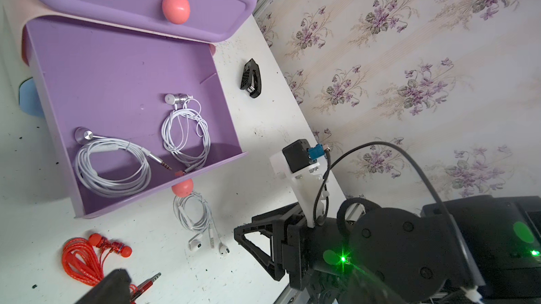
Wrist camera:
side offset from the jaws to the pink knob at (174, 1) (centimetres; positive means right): -5.3
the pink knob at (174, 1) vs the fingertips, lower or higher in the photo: higher
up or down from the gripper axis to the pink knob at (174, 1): up
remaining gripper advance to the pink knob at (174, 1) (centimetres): 15.7
